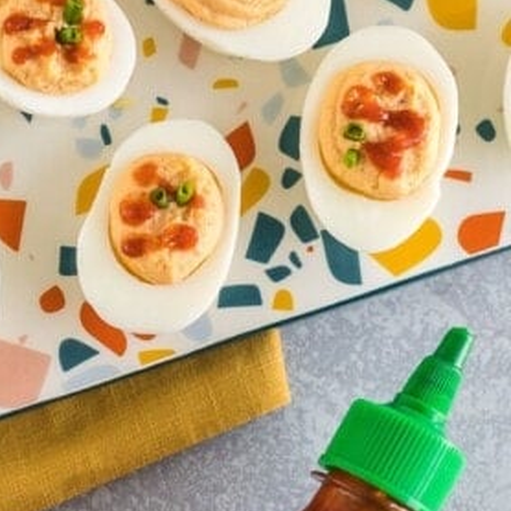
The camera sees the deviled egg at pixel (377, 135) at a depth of 23.9 in.
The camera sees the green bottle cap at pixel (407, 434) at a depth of 22.3 in.
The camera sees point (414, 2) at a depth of 24.8 in.
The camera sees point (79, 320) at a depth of 24.4 in.
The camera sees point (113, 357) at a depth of 24.4 in.
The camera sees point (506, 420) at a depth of 25.6 in.
